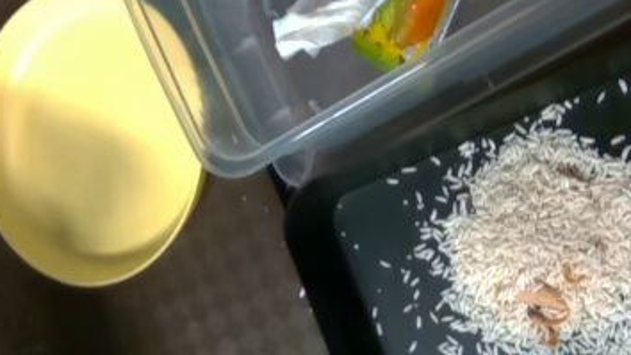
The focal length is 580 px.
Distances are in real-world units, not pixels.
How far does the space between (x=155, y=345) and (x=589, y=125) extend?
28.0 centimetres

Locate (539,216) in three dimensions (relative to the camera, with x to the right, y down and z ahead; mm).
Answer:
(107, 19, 270)

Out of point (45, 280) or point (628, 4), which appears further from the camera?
point (45, 280)

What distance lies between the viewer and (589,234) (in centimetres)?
26.1

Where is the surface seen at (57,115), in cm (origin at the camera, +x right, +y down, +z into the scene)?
(-16.9, -4.1, 38.8)

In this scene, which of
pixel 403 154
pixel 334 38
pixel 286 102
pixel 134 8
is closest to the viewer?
pixel 134 8

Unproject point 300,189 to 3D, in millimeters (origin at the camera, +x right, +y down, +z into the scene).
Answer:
(-8, 7, 310)

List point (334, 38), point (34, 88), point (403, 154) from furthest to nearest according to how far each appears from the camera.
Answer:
point (34, 88)
point (403, 154)
point (334, 38)

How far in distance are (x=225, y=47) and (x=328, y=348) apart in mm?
174

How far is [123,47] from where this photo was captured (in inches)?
14.30

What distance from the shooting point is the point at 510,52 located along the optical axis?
258mm

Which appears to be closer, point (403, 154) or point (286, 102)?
point (403, 154)

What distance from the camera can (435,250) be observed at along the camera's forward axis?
29.2 cm

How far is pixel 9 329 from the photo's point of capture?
16.41 inches

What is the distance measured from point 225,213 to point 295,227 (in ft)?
0.160

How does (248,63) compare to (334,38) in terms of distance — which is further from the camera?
(248,63)

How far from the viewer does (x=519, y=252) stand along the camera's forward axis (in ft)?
0.899

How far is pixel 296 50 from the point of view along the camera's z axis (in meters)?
0.278

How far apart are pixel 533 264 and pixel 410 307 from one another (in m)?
0.066

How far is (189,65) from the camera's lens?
0.815 ft

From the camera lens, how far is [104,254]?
0.376m

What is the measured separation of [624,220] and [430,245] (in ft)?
0.299

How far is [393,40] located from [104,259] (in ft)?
0.763
